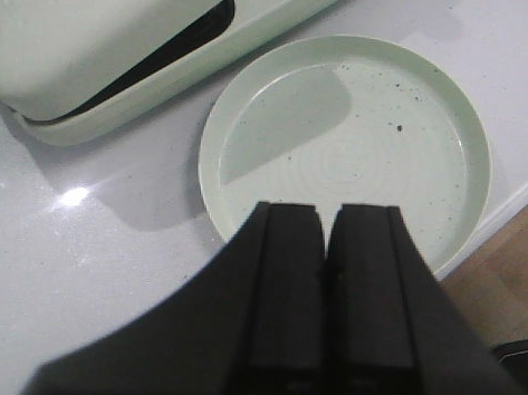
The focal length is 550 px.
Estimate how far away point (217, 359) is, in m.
0.067
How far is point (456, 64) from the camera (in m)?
0.409
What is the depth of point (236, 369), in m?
0.068
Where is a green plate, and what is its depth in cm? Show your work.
Location: (334, 121)
Opposite edges: (207, 124), (489, 168)
Apparent size = sqrt((489 - 207)^2 + (168 - 124)^2) = 285 px
Real size ≈ 18.4 cm
Distance from the camera = focal length * real size / apparent size = 550 * 18.4 / 285 = 35.5 cm
